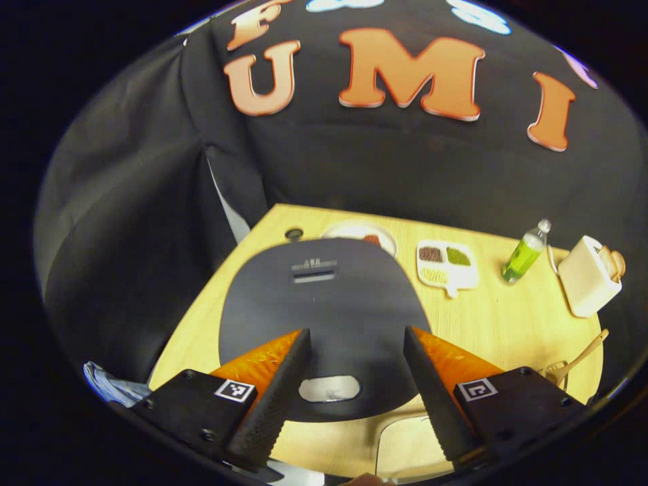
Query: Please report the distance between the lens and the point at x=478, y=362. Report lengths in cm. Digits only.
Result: 7.6
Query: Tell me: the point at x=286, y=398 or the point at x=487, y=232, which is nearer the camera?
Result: point at x=286, y=398
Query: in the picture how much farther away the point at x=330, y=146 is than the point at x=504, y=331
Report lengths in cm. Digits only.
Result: 27.8
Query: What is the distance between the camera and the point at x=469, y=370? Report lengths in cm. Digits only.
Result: 7.1
